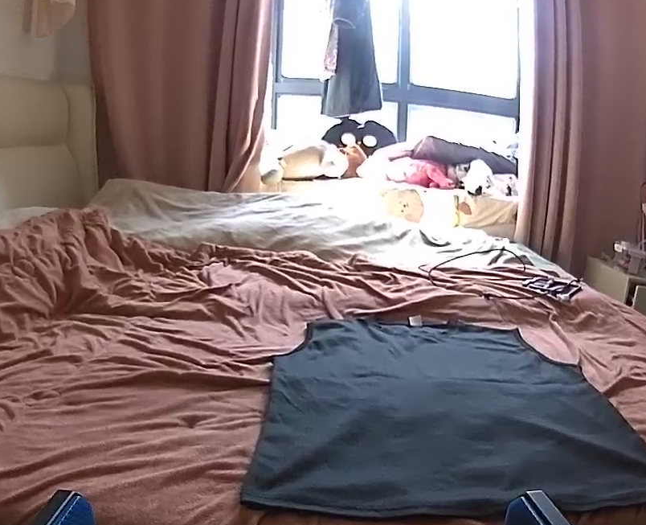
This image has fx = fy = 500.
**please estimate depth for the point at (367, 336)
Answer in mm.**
852mm

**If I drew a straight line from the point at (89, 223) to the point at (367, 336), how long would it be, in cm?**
81.9cm

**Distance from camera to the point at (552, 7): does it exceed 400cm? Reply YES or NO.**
NO

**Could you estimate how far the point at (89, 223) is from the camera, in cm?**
121.2cm

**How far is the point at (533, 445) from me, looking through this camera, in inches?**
20.0in

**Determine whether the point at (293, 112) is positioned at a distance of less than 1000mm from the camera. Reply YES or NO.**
NO

